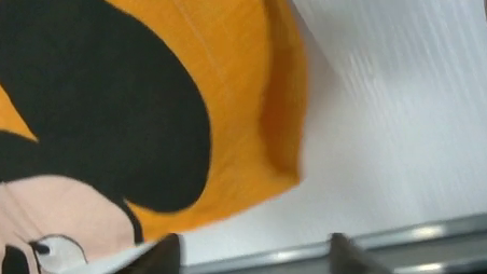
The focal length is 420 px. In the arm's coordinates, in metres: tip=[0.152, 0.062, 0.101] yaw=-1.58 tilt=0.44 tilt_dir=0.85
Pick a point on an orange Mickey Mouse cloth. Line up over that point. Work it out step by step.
Orange Mickey Mouse cloth: at (112, 64)
Spot straight below the gripper: (315, 126)
Gap right in the image ≈ -0.118 m
Gap up in the image ≈ 0.020 m
Image right, in the arm's axes = (cos(yaw), sin(yaw)) = (cos(-1.58), sin(-1.58)) = (-0.009, -1.000)
Image up, in the arm's axes = (-sin(yaw), cos(yaw)) = (1.000, -0.009)
Move = gap right × image right + gap up × image up = -0.118 × (-0.009, -1.000) + 0.020 × (1.000, -0.009) = (0.021, 0.118) m
Goal = tip + move = (0.152, 0.062) + (0.021, 0.118) = (0.173, 0.180) m
Length of the move = √(0.021² + 0.118²) = 0.120 m
Lined up before moving (within 0.02 m)? 0.120 ≥ 0.02, so no
